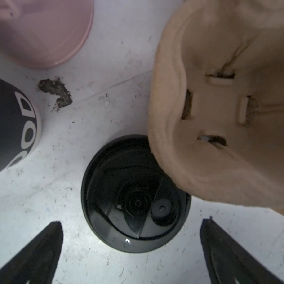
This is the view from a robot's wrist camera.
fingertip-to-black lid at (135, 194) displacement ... Right: 0.5 centimetres, up: 0.2 centimetres, forward: 2.3 centimetres.
